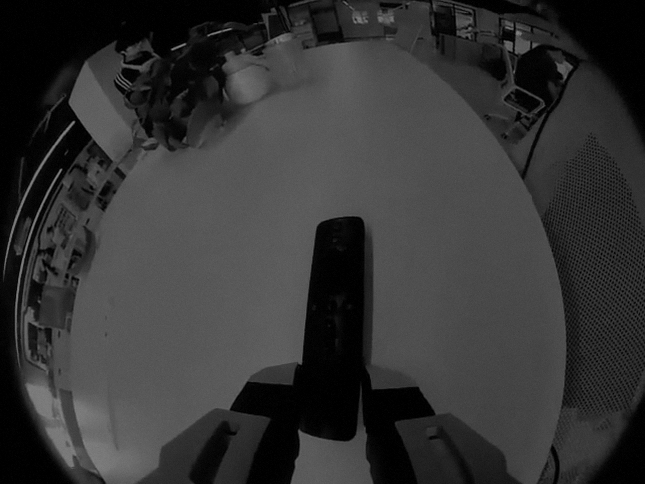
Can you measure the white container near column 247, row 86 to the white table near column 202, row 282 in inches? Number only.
19.5
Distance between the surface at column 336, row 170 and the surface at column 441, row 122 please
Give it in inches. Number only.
6.6
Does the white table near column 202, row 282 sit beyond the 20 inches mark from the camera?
no
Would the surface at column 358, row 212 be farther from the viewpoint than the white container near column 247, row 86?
no
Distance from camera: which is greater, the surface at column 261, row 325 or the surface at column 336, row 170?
surface at column 336, row 170
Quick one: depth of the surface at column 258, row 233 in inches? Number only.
7.6
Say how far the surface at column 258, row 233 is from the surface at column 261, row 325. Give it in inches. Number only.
3.3
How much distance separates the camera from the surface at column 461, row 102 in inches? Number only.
9.3
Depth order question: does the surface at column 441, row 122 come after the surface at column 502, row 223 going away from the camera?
yes
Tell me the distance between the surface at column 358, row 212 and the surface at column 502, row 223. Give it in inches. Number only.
5.3
